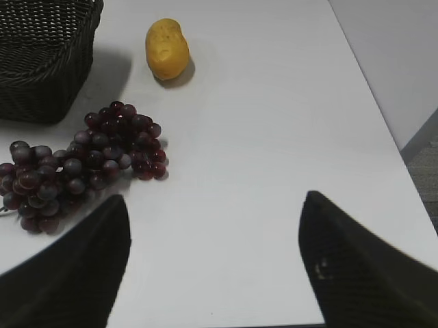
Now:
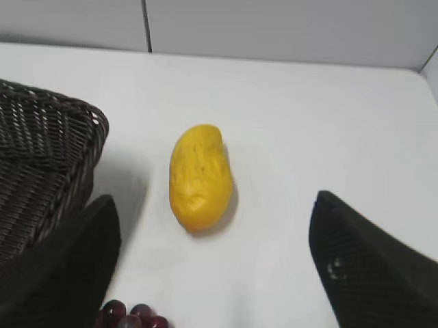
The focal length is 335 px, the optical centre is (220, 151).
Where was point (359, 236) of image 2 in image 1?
on the gripper
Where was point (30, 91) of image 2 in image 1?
out of view
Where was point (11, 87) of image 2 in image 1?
out of view
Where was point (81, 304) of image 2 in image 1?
on the gripper
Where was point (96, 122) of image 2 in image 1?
[95, 5]
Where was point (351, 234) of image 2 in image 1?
on the gripper
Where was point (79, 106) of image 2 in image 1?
out of view
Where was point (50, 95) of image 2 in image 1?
out of view
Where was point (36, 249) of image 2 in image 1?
on the gripper
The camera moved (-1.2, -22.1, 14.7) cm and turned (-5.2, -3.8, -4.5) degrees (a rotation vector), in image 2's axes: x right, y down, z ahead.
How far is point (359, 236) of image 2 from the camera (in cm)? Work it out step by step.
Same point in image 1: it moves with the camera, so can't triangulate
Depth: about 8.8 cm
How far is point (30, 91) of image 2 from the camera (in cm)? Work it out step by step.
Same point in image 1: out of view, so can't triangulate
Depth: about 30.8 cm
